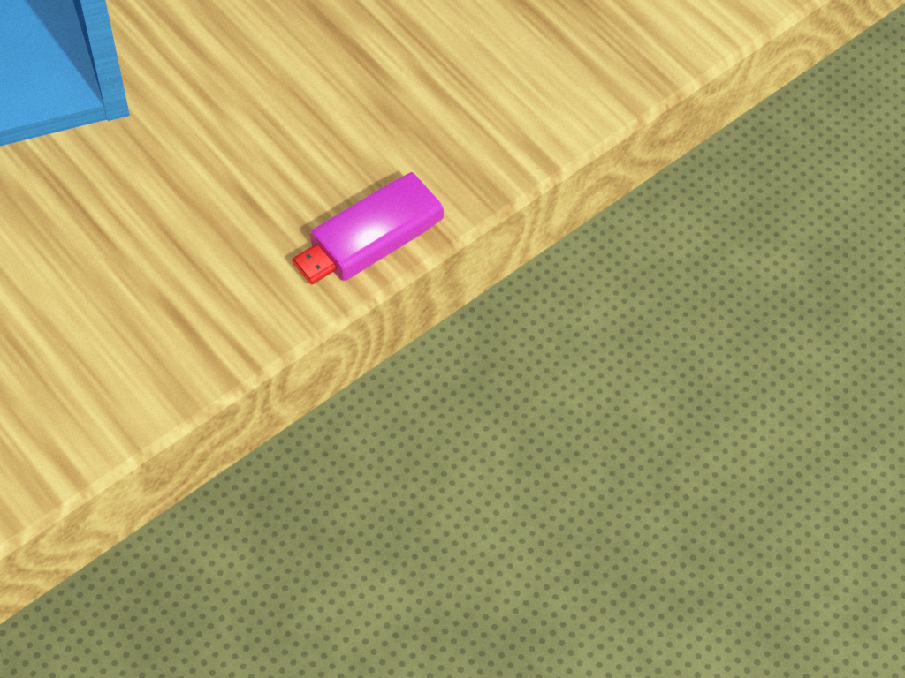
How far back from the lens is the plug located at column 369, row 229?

~0.45 m

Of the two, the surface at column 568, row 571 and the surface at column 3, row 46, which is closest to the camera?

the surface at column 3, row 46

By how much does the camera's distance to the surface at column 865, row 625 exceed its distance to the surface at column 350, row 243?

~0.82 m

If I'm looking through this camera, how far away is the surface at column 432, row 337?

~1.38 m

